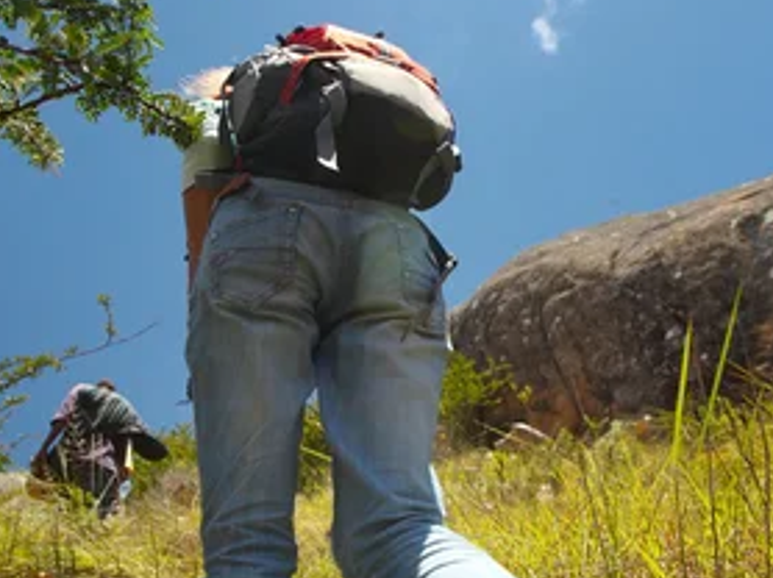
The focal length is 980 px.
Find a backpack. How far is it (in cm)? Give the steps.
Location: (343, 118)
Endpoints: (226, 81), (457, 154)
Span in the image = √((457 - 226)² + (154 - 81)²) = 242 px
Actual span ≈ 30.7 cm
Depth = focal length × actual span / span in the image = 980 × 30.7 / 242 = 124.3 cm
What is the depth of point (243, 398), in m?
1.119
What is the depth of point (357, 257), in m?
1.221
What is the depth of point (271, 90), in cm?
124.2
